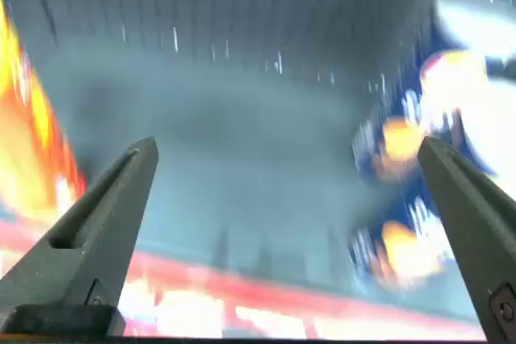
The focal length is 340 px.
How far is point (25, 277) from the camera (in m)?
0.067
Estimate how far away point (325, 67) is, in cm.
48.2
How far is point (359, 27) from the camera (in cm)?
43.2
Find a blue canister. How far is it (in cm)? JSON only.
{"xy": [468, 44], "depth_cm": 27.5}
